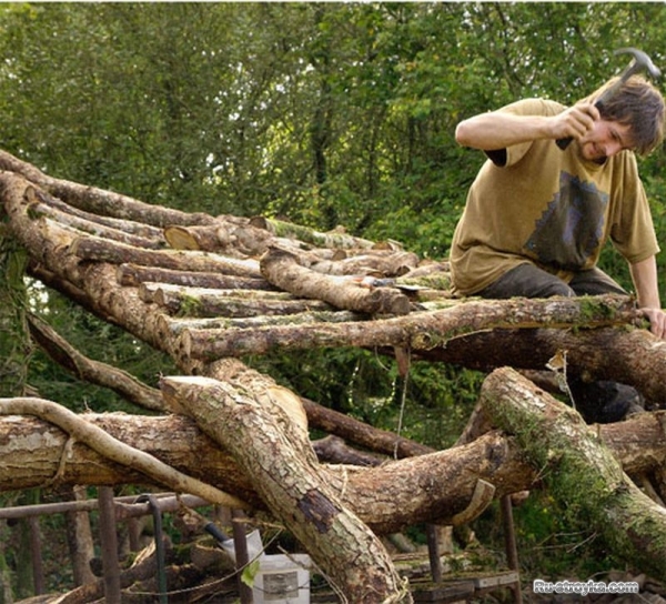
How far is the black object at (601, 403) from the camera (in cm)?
526.2
